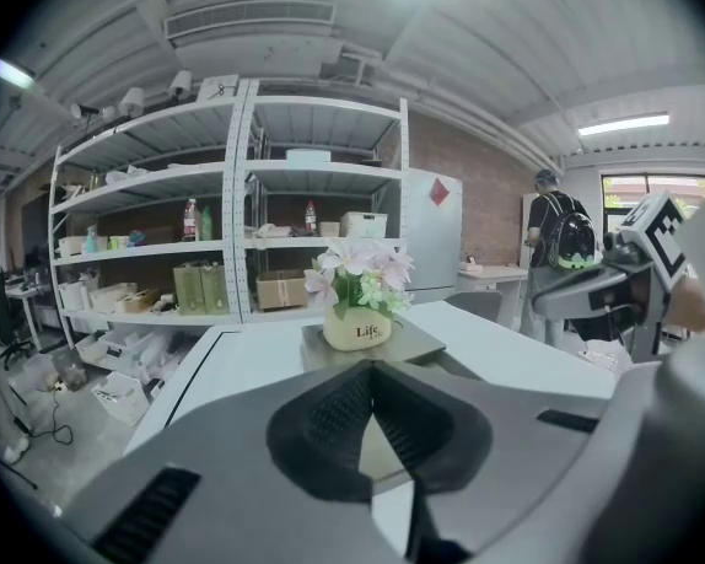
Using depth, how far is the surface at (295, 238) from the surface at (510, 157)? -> Approximately 3424 millimetres.
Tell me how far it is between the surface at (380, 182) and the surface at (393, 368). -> Approximately 1286 millimetres.
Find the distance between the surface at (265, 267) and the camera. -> Approximately 1500 millimetres.
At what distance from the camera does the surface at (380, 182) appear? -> Approximately 1149 millimetres.
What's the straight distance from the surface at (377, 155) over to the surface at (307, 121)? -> Approximately 725 millimetres.
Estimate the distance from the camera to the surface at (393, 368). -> Approximately 100 millimetres.
